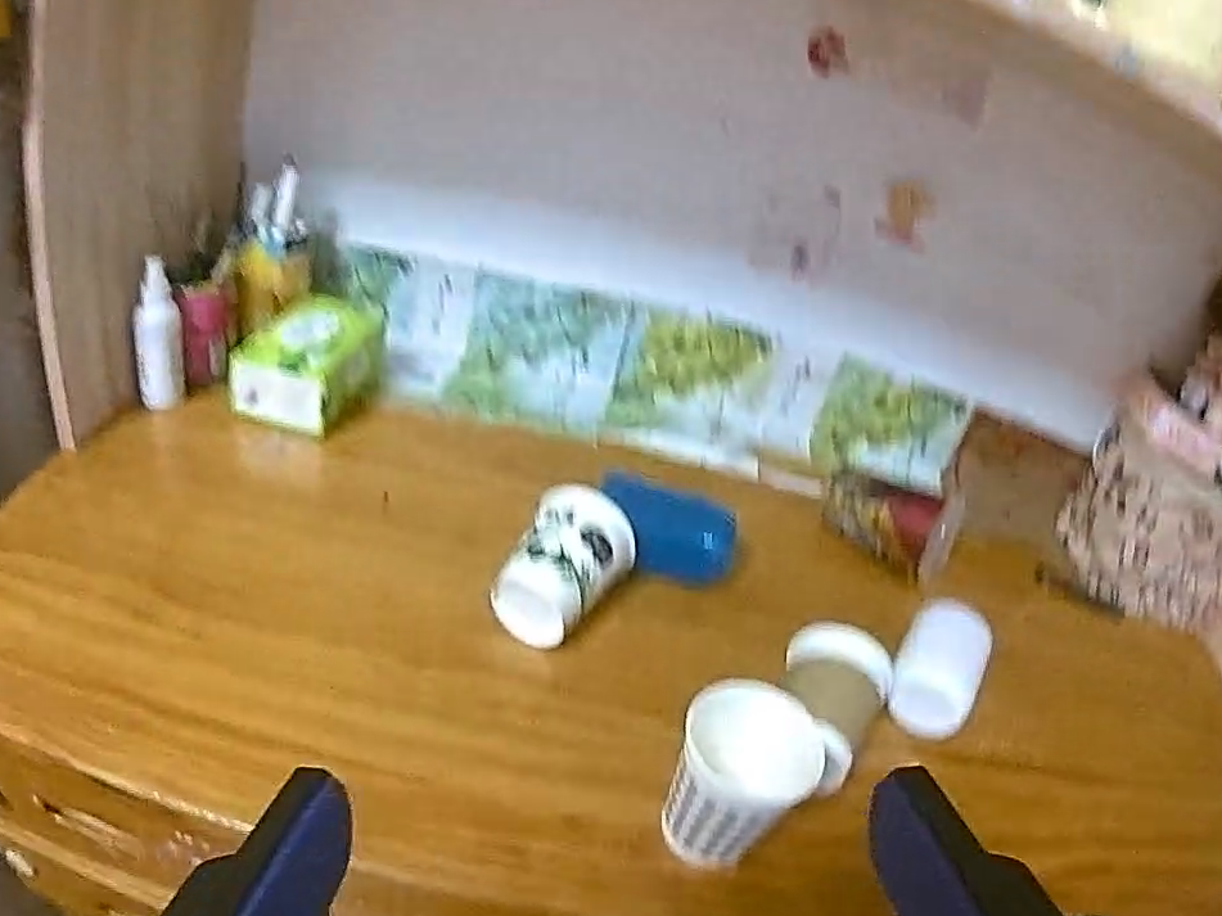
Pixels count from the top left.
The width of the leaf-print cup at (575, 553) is 6.2 centimeters.
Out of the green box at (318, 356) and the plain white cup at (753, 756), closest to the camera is the plain white cup.
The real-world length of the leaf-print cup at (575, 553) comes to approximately 10.6 centimeters.
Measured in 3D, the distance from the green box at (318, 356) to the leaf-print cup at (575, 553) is 29.0 centimeters.
